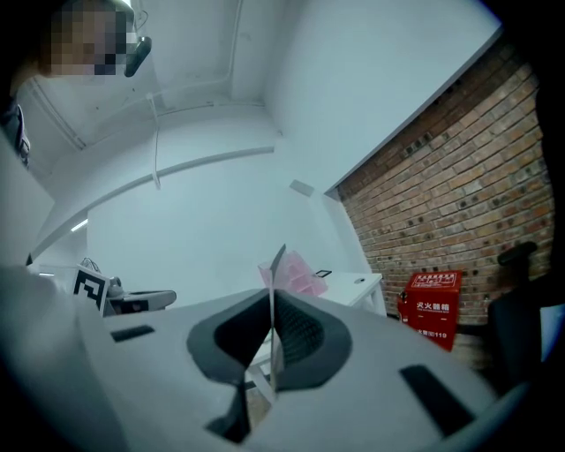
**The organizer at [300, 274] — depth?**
726 mm

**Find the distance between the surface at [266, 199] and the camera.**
1181 mm

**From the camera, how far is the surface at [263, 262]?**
1029 mm

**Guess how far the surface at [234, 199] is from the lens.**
1105 mm

